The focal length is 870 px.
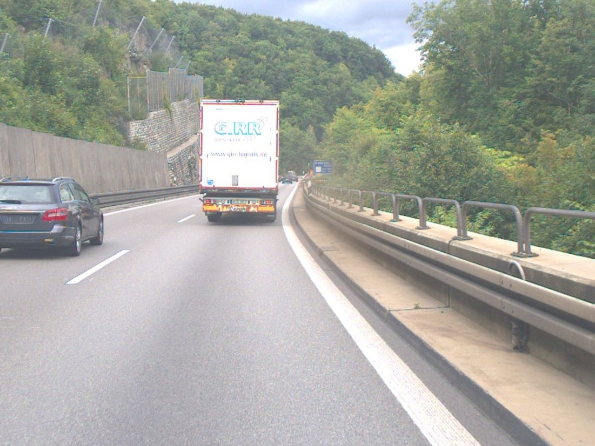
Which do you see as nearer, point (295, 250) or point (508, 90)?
point (295, 250)

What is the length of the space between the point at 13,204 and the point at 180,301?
5.32m

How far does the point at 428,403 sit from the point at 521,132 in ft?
162

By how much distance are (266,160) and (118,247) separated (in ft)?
29.4

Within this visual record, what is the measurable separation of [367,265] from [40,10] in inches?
2165

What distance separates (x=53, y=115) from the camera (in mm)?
40395

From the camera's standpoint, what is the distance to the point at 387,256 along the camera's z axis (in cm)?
1394

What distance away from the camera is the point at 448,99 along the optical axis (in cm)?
7124

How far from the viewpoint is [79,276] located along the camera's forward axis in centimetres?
1353

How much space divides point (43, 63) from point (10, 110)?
1409 centimetres

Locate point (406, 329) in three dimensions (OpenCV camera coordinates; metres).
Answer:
(1.10, 1.02, 8.97)

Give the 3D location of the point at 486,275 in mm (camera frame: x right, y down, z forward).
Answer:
(1663, 441, 7901)

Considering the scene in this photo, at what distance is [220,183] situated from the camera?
2728 centimetres

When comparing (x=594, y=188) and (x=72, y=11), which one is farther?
(x=72, y=11)

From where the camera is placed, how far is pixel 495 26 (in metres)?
58.3

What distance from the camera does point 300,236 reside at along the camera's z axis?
23.8 metres

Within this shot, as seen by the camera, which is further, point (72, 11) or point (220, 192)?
point (72, 11)

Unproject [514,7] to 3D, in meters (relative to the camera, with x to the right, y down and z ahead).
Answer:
(14.37, -13.69, 58.54)

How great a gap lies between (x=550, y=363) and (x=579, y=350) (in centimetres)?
45

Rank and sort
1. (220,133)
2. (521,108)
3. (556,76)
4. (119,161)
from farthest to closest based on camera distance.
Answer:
(521,108) → (556,76) → (119,161) → (220,133)

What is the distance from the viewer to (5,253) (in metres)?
14.8

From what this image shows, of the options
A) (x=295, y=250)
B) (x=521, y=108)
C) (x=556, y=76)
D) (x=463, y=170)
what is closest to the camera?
(x=295, y=250)

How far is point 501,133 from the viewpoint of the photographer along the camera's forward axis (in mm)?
59764
